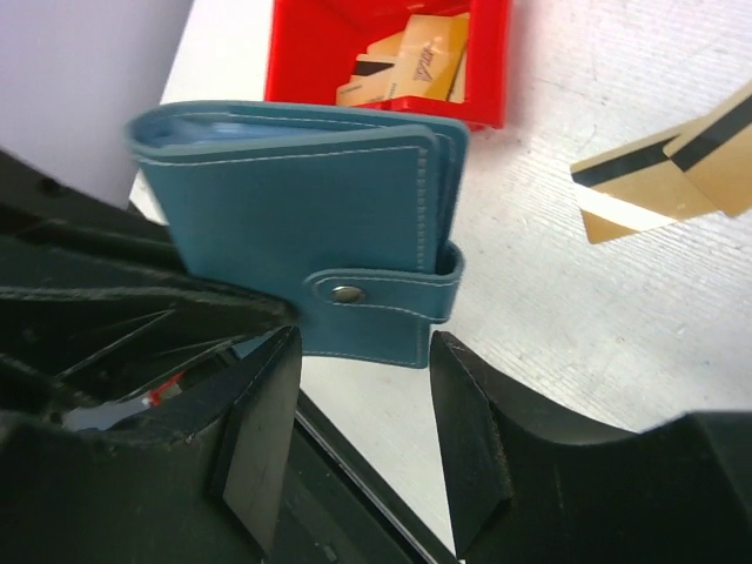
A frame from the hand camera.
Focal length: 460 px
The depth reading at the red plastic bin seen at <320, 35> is 38cm.
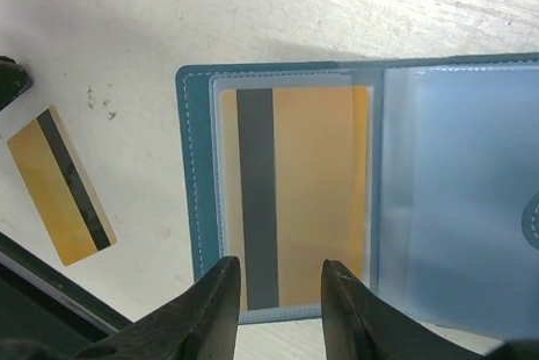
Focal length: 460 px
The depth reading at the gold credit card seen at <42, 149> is 27cm.
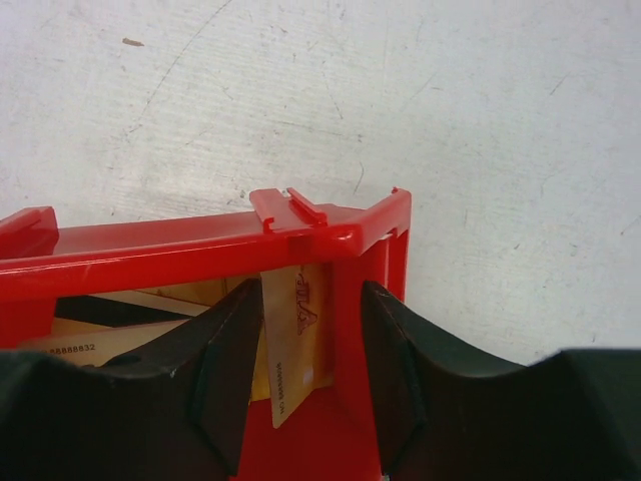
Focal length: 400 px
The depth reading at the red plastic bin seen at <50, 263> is 9cm.
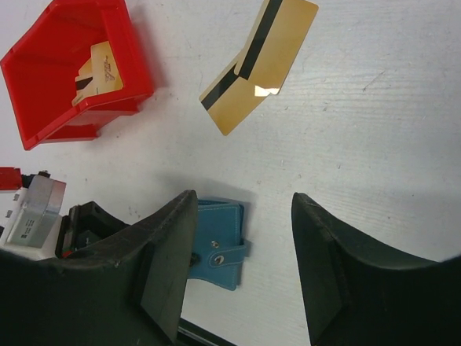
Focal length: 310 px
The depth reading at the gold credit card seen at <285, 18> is 28cm.
